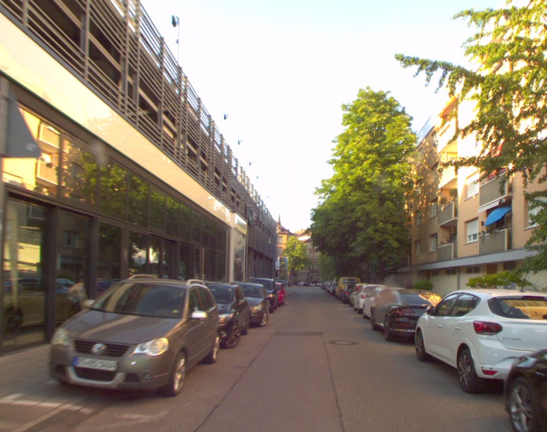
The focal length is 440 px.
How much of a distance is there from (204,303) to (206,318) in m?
0.93

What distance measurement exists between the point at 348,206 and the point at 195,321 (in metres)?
28.6

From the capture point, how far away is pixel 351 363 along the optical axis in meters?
8.13

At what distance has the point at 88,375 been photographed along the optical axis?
514 cm

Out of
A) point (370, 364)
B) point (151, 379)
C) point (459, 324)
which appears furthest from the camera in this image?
point (370, 364)

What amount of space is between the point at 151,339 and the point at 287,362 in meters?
3.54

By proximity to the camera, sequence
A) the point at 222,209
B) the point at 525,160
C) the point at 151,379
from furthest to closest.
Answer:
the point at 222,209 > the point at 525,160 > the point at 151,379

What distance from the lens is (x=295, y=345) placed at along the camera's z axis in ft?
34.3

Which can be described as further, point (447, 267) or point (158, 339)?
point (447, 267)

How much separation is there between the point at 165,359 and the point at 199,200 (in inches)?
621

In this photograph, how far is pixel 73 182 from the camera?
125 ft

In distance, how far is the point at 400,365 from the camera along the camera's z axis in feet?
26.4

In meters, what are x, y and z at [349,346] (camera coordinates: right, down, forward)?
(1.79, 3.06, 10.21)

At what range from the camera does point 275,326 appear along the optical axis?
50.2ft

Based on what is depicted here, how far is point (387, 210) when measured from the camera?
31.9 meters

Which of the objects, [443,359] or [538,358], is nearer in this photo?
[538,358]

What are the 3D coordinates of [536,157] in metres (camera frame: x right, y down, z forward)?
(8.19, -1.74, 14.11)

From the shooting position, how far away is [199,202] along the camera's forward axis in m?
20.8

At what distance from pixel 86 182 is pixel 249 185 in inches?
506

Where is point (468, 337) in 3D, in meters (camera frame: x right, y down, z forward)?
(2.82, 1.73, 6.24)

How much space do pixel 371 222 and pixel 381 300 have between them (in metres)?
19.2

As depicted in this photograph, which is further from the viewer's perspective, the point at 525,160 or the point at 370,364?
the point at 525,160

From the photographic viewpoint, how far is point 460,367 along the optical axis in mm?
6396
